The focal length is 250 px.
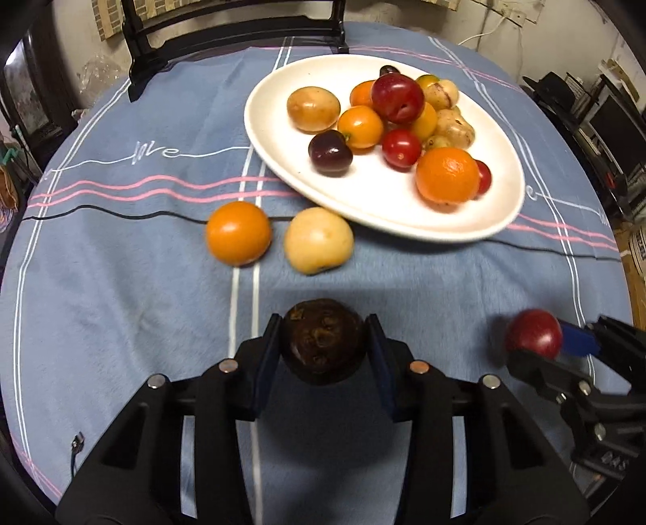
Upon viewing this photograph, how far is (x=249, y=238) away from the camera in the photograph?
130mm

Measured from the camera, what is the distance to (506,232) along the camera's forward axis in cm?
16.8

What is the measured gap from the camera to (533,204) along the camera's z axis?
18.2 cm

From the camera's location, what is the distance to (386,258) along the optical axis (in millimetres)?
156

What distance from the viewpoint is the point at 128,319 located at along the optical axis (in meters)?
0.125

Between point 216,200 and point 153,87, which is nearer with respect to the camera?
point 216,200

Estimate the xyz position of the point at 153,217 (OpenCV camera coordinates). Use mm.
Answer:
(-130, -30, 156)

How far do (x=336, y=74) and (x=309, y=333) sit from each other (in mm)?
268

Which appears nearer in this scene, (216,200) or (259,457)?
(259,457)

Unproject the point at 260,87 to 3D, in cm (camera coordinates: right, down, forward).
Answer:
(-5.5, -14.9, 17.8)

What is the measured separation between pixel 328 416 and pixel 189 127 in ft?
0.897

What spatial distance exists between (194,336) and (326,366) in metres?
0.084

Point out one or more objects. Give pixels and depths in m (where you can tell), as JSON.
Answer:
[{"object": "plum", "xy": [533, 333]}, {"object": "blue worktop", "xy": [121, 282], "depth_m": 0.134}, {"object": "dark brown fruit", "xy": [323, 341], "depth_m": 0.102}, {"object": "white plate", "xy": [282, 173], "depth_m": 0.134}, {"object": "mandarin", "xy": [447, 174], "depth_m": 0.136}]

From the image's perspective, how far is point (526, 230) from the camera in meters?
0.169

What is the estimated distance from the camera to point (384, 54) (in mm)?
289

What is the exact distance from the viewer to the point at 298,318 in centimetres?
11.0

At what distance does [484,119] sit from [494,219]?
0.493 ft

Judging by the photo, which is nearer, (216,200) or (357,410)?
(357,410)
